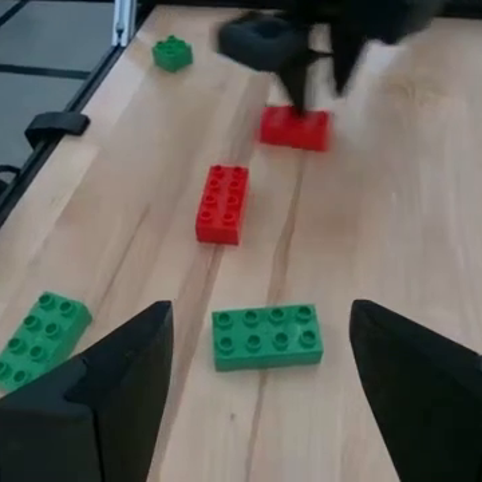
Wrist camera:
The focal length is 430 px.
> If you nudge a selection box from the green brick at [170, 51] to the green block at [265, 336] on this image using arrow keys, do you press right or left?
right
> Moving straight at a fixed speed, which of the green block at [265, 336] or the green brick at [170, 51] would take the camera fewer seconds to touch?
the green block
